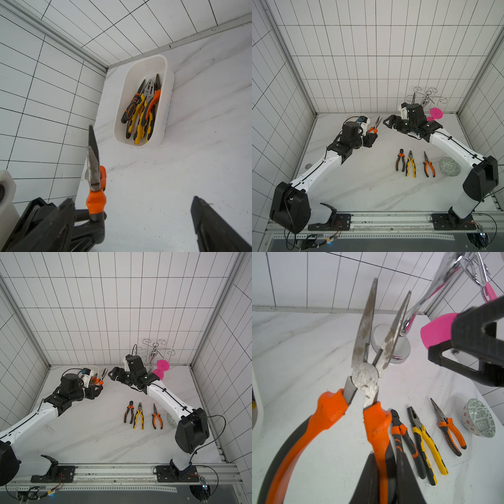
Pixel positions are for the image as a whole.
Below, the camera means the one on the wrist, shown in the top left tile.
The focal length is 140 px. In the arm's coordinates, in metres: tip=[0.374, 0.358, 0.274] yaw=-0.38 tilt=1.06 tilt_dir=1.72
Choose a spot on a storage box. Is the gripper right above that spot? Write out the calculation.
Storage box: pixel (167, 71)
Where the gripper would land: (224, 195)
Gap right in the picture: about -0.057 m
Gap up in the picture: about 0.266 m
Picture right, in the arm's axes = (cos(yaw), sin(yaw)) = (cos(-0.38), sin(-0.38)) = (0.929, -0.371)
Picture up, in the arm's axes = (-sin(yaw), cos(yaw)) = (0.371, 0.929)
Move = gap right * picture right + gap up * picture up = -0.057 * (0.929, -0.371) + 0.266 * (0.371, 0.929) = (0.046, 0.268) m
New position = tip + move = (0.374, 0.358) + (0.046, 0.268) = (0.420, 0.626) m
Length of the move = sqrt(0.046^2 + 0.268^2) = 0.272 m
Lined up (within 0.02 m)? 0.272 >= 0.02, so no
